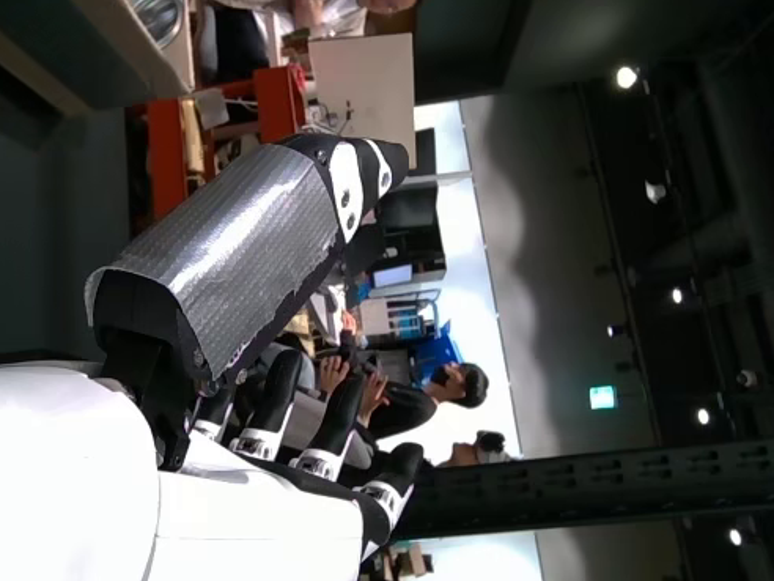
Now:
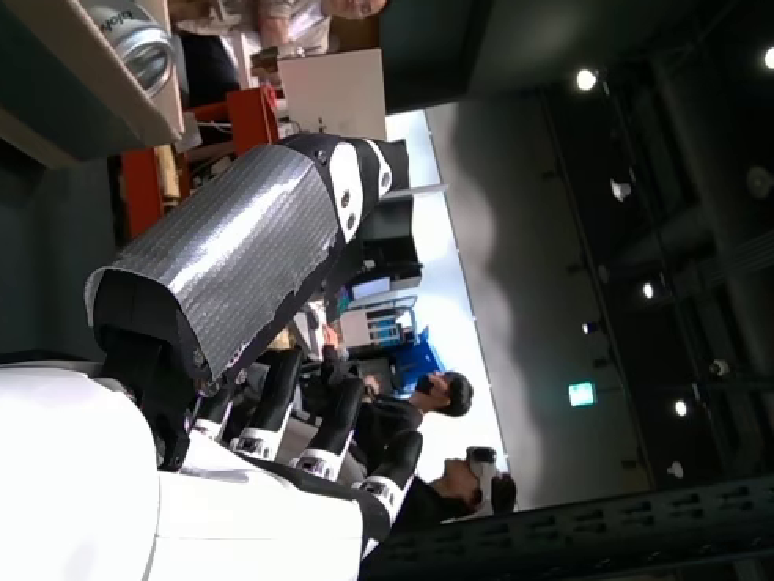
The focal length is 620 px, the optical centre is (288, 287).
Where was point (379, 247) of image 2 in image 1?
[403, 236]
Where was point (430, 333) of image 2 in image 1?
[451, 327]
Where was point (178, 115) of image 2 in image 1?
[189, 70]
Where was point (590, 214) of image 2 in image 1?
[622, 216]
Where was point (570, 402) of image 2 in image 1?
[590, 404]
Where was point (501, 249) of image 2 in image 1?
[529, 246]
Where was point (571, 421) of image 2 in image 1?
[590, 424]
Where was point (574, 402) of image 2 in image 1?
[594, 405]
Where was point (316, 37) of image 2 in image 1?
[351, 25]
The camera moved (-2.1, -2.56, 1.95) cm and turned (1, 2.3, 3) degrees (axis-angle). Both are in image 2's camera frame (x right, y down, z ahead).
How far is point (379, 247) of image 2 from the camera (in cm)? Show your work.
Same point in image 1: (403, 236)
Lens distortion: small
With the camera's turn undone = (403, 236) rotated by (-1, -2.3, -3) degrees = (375, 242)
Parallax in y = 242 − 247 = -5 px, too small to triangulate
Estimated depth ≈ 303.4 cm
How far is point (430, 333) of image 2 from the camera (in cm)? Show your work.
Same point in image 1: (451, 327)
Lens distortion: small
With the camera's turn undone = (451, 327) rotated by (-1, -2.3, -3) degrees = (427, 330)
Parallax in x = 427 − 430 = -3 px, too small to triangulate
Estimated depth ≈ 552.6 cm
